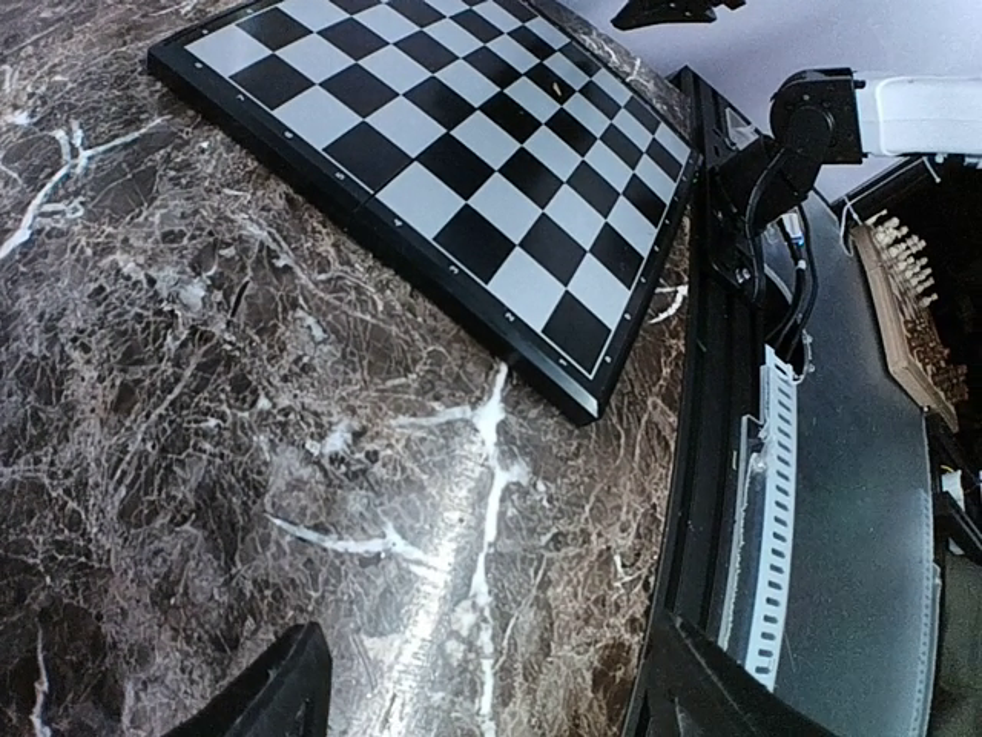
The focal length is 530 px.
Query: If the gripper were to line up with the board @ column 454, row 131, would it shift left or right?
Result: The answer is left.
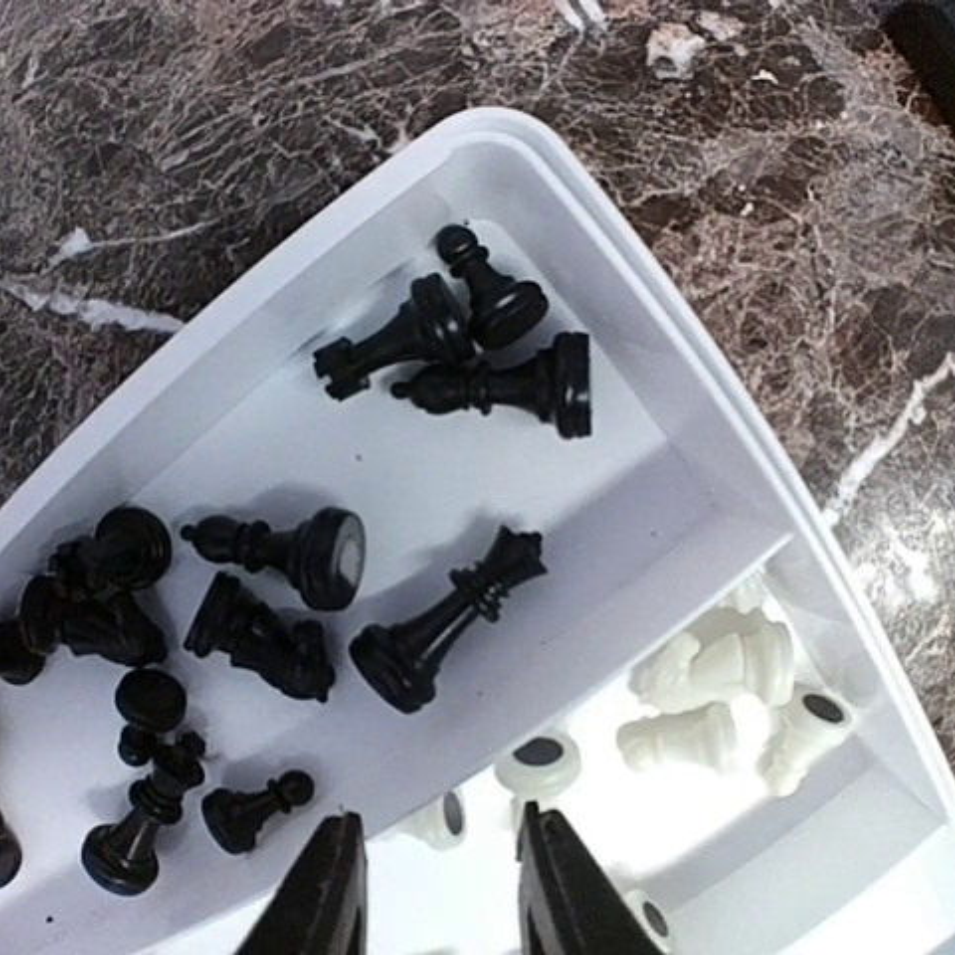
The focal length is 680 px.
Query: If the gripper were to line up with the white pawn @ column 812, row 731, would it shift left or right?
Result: The answer is right.
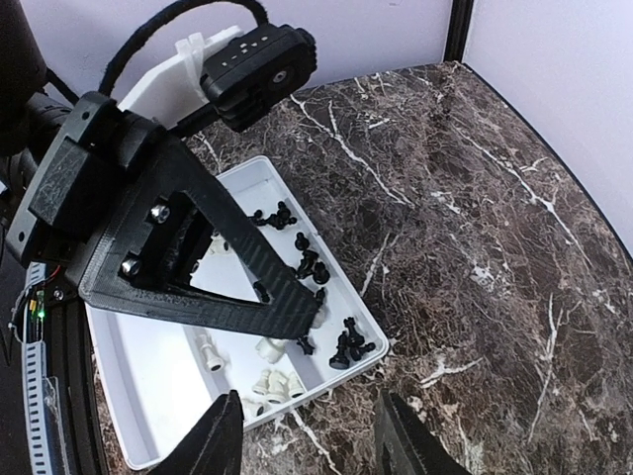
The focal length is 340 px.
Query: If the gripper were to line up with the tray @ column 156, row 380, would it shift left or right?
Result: The answer is left.
